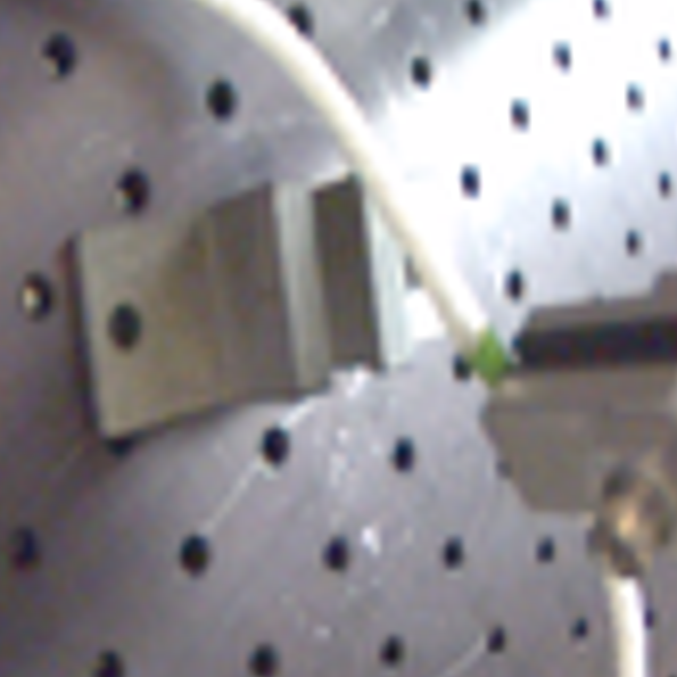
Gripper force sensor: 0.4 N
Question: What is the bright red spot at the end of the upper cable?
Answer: It's green, not red.

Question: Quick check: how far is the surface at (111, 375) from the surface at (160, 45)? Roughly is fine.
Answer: 50 mm

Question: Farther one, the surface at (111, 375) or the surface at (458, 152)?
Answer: The surface at (458, 152)

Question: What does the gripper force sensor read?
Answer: 0.4 N

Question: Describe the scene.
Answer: A grey metal surface with a regular grid of dark holes fills the view, with bright glare at the upper right. A bent metal bracket sits on it at the left, and a grey block-like part with a dark stripe is at the right edge. Pale cables run from the top and at the lower right.

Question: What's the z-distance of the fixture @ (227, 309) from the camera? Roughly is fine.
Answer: 163 mm

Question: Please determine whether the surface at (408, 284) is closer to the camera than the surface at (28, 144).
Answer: No

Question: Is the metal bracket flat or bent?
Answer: Bent.

